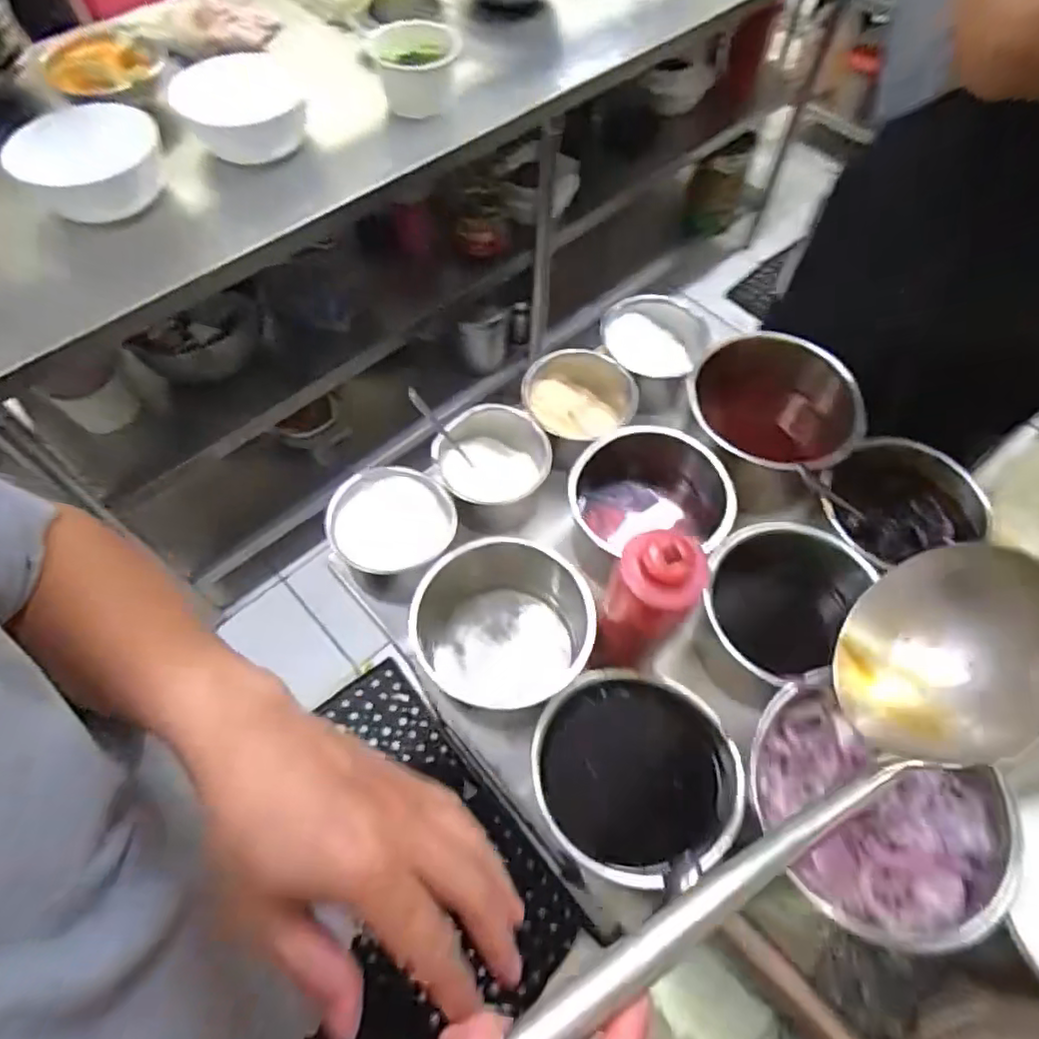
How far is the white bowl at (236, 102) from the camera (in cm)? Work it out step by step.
Endpoints: (167, 103), (306, 103)
Actual span ≈ 19.3 cm
Span in pixels = 306 − 167 = 139 px
Focal length ≈ 640 px
Distance = focal length × actual span / span in pixels = 640 × 19.3 / 139 = 88.9 cm
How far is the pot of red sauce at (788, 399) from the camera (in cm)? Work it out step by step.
Endpoints: (691, 399), (863, 399)
Actual span ≈ 18.2 cm
Span in pixels = 863 − 691 = 172 px
Distance = focal length × actual span / span in pixels = 640 × 18.2 / 172 = 67.7 cm
